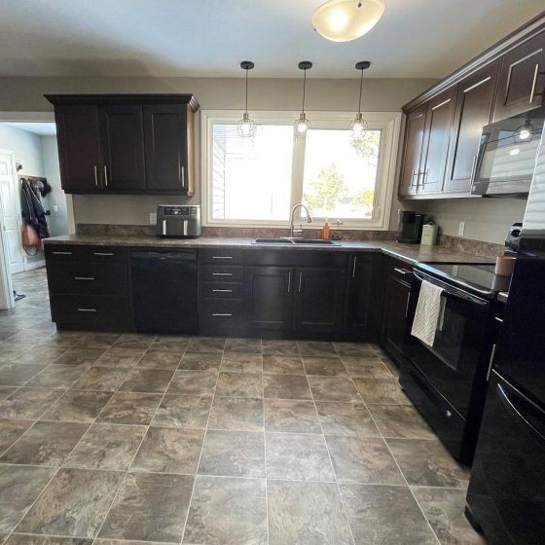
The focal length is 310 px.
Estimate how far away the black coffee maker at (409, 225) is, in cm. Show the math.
Edge pixels: (411, 210), (411, 243)
Real size ≈ 33.3 cm
Size in pixels = 243 - 210 = 33 px
Depth = focal length * real size / size in pixels = 310 * 33.3 / 33 = 312.8 cm
